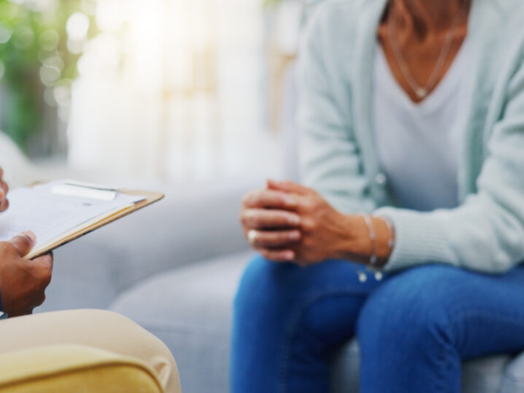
With the wooden clipboard seen at <97, 221> set to zero depth, pixel <521, 71> sits at 0.45 meters.
Of pixel <381, 175> and the clipboard metal clip, the lower depth value goes to the clipboard metal clip.
Pixel <375, 70> sits 1.97 meters from the camera.
As far as I can tell, pixel <455, 111> is 1.86 meters from the camera.
